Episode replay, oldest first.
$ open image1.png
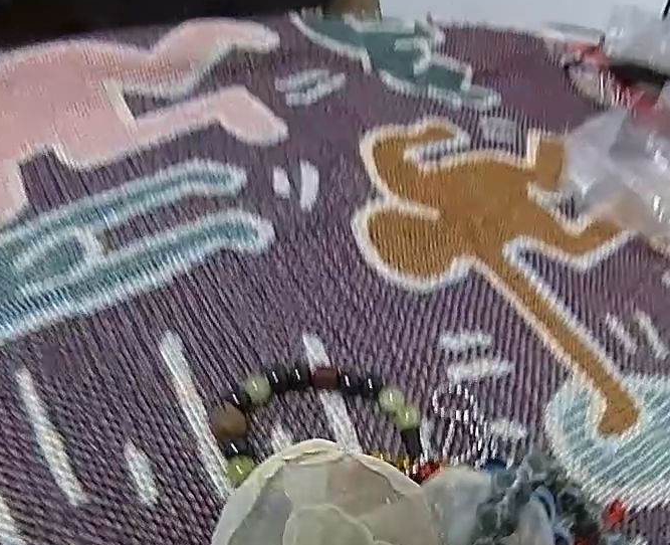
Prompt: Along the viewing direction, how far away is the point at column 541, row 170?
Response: 0.315 m.

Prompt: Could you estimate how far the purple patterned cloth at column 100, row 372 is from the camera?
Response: 0.185 m.

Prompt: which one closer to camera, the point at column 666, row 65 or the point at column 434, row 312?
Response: The point at column 434, row 312.

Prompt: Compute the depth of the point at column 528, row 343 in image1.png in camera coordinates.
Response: 0.220 m.

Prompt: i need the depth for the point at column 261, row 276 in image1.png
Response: 0.225 m.

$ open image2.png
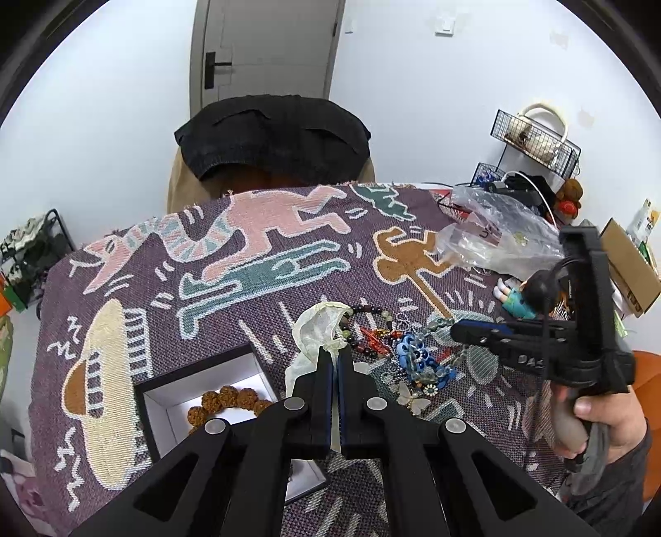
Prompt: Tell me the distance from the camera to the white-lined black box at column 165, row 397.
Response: 0.160 m.

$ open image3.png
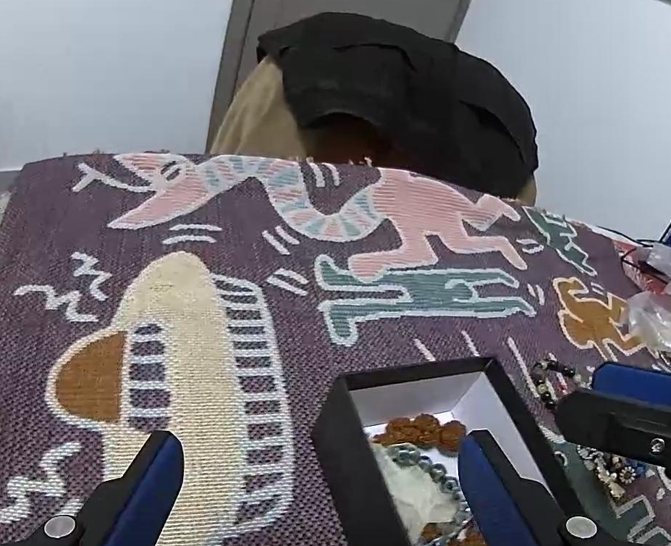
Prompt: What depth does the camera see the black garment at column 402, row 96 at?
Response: 0.632 m.

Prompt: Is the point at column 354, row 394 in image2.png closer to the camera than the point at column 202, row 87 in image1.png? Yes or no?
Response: Yes.

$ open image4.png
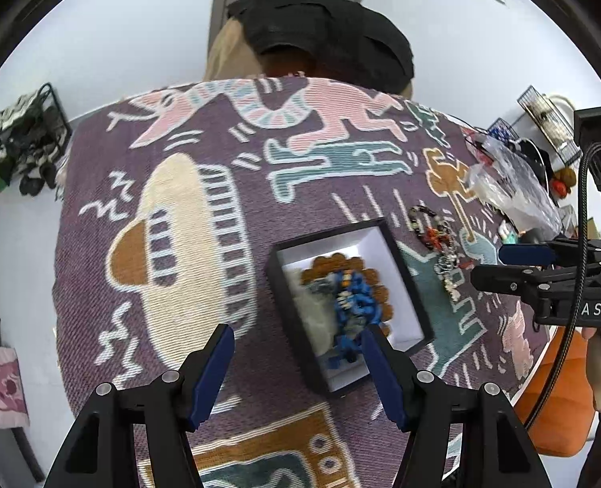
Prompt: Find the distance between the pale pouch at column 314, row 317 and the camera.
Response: 0.174 m.

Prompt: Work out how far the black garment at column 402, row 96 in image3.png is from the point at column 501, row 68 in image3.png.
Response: 1.024 m.

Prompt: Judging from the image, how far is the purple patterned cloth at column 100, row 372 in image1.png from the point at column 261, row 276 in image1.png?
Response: 0.068 m.

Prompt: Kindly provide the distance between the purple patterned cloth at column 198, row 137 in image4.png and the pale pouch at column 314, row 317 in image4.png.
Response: 0.247 m.

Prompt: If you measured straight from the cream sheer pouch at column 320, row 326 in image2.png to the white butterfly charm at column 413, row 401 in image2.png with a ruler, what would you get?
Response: 0.144 m.

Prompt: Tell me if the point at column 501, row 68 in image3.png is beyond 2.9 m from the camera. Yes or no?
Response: No.

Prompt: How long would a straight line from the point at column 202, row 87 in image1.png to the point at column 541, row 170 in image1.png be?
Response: 0.185 m.

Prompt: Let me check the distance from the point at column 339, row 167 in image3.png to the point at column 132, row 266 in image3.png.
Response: 0.237 m.

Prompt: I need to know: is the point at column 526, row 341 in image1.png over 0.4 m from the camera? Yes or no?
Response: No.

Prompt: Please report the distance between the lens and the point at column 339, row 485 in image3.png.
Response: 0.203 m.

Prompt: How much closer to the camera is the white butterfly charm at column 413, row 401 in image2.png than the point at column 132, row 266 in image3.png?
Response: 0.088 m.

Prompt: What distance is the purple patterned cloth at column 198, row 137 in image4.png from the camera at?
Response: 0.265 m.

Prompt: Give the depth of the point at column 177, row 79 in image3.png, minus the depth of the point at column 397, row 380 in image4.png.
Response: 1.380 m.

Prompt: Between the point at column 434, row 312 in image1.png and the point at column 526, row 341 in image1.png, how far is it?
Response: 0.036 m.

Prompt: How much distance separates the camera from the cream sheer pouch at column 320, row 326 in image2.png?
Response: 0.133 m.

